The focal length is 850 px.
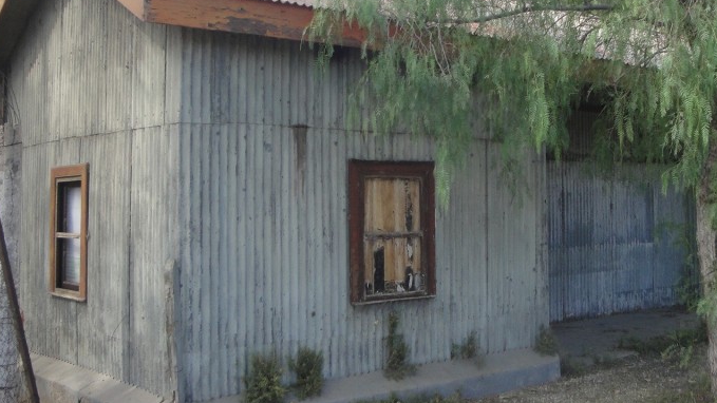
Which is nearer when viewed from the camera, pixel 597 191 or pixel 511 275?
pixel 511 275

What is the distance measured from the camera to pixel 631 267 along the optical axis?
39.7 ft

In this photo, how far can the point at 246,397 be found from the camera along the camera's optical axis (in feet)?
21.4

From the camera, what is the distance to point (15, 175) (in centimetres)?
668

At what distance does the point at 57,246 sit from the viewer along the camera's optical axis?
841 centimetres

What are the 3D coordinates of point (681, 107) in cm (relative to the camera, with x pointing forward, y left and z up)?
(605, -237, 69)

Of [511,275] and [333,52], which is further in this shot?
[511,275]

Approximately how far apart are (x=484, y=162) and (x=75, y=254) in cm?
399

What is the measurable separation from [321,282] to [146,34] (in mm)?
2470

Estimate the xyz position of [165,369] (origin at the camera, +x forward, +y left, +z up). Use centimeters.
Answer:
(648, 144, -125)

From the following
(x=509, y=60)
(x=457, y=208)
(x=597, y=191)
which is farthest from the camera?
(x=597, y=191)

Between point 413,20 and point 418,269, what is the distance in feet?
7.60

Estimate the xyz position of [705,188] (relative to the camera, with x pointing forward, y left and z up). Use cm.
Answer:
(680, -285, 11)

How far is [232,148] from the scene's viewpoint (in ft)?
21.8

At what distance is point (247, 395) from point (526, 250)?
3237 mm

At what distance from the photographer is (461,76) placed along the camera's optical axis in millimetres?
6351

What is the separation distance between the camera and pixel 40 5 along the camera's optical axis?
29.3 ft

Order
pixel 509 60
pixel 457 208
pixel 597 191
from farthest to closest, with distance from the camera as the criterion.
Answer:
pixel 597 191, pixel 457 208, pixel 509 60

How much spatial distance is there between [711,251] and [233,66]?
4185 mm

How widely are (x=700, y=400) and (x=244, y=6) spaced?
4.98 meters

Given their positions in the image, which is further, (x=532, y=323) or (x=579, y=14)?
(x=532, y=323)

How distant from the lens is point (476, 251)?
26.1 ft

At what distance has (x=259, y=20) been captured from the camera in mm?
6377
